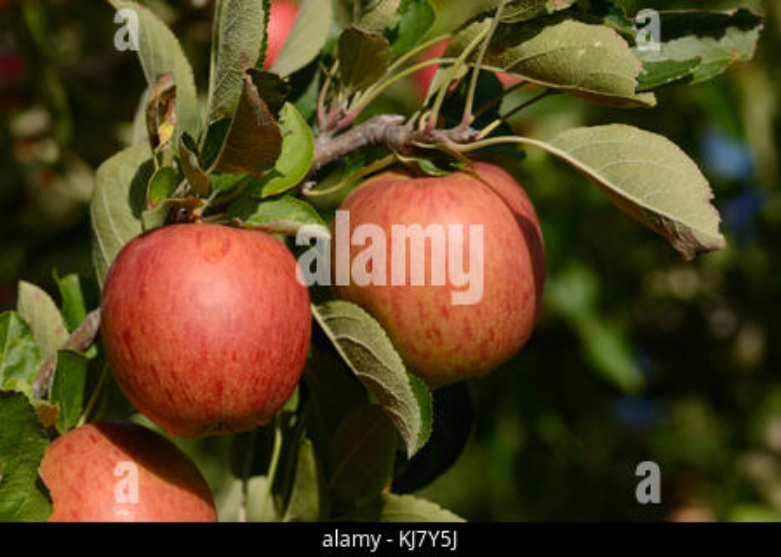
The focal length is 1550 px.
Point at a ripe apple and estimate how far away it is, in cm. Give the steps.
Position in the image: (433, 305)
Opposite edges: (433, 178), (473, 376)
Size in the image = √((473 − 433)² + (376 − 178)²) = 202 px
Actual size ≈ 7.5 cm
Depth = focal length × actual size ÷ size in the image = 1550 × 7.5 ÷ 202 = 57.5 cm
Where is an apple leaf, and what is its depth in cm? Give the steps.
Position in the image: (562, 58)
Opposite edges: (460, 32), (653, 94)
Size in the image = √((653 − 460)² + (94 − 32)²) = 203 px
Actual size ≈ 7.2 cm
Depth = focal length × actual size ÷ size in the image = 1550 × 7.2 ÷ 203 = 55.0 cm
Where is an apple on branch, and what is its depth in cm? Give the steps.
Position in the image: (206, 328)
Opposite edges: (160, 228), (251, 429)
Size in the image = √((251 − 160)² + (429 − 228)²) = 221 px
Actual size ≈ 7.6 cm
Depth = focal length × actual size ÷ size in the image = 1550 × 7.6 ÷ 221 = 53.3 cm
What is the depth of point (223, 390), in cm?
53.4
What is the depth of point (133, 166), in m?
0.601
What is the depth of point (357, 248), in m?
0.572
